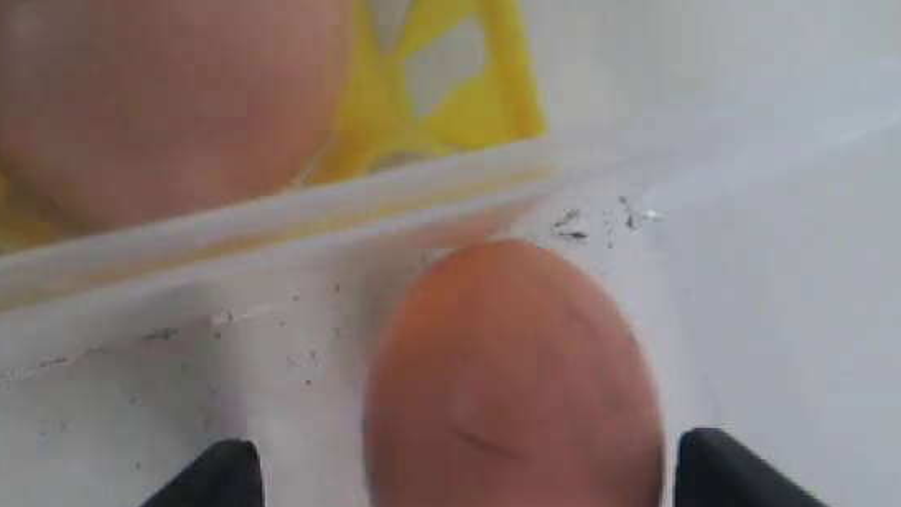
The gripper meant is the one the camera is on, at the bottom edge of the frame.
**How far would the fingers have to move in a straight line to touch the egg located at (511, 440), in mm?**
~25 mm

